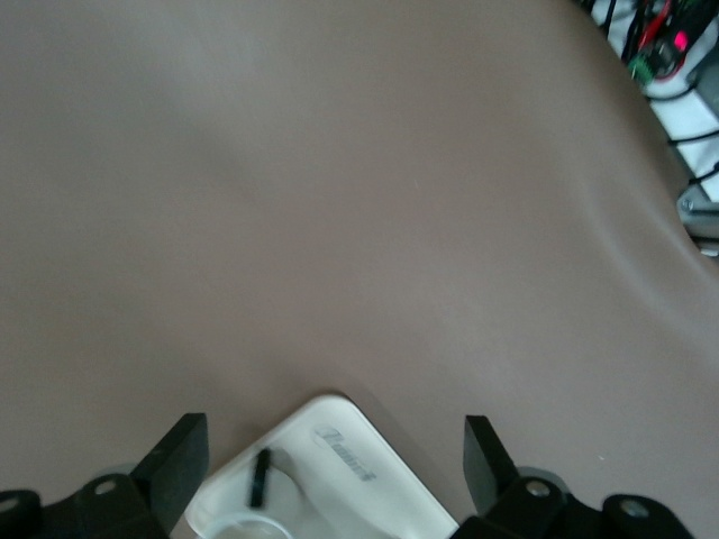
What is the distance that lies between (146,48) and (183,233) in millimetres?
171

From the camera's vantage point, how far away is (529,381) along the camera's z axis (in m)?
0.487

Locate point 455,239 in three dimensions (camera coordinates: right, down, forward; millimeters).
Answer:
(96, -36, 453)

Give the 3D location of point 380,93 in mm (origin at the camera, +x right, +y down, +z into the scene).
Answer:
(17, -176, 424)

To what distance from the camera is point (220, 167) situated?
0.420 metres

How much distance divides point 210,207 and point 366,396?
0.255m

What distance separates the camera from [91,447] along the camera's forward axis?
1.473 ft

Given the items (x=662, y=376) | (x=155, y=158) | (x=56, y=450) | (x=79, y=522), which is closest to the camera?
(x=79, y=522)

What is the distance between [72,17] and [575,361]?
60.6cm

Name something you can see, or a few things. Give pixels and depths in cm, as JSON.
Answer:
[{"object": "cup handle", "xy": [261, 477], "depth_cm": 40.3}]

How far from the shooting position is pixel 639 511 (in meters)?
0.093

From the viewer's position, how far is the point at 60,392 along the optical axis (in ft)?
1.433

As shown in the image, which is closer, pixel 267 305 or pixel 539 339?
pixel 267 305

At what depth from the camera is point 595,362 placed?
1.609 ft

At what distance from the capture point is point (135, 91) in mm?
402

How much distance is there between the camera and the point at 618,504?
0.097 m

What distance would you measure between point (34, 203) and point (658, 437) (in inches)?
28.35

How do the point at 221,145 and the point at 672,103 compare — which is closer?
the point at 221,145
